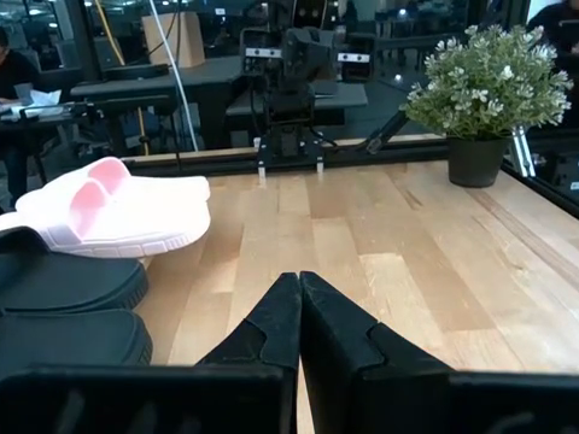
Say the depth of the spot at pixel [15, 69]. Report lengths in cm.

209.3

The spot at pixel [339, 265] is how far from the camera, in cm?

45.7

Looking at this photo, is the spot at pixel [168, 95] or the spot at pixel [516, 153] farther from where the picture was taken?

spot at pixel [168, 95]

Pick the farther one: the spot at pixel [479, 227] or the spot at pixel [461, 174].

spot at pixel [461, 174]

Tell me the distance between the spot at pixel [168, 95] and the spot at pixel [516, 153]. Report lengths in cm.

81.0

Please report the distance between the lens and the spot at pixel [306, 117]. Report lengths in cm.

70.6

